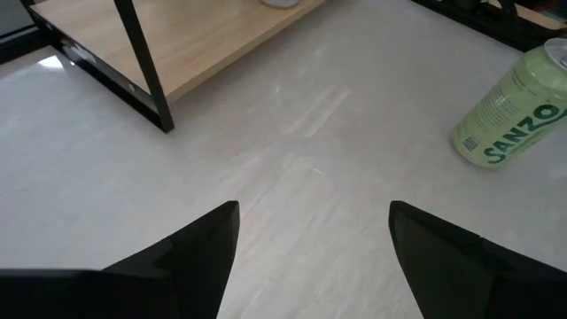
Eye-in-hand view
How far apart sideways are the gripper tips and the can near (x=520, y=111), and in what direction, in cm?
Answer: That's 19.2 cm right.
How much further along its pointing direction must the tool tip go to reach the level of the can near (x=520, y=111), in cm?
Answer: Still 15.0 cm.
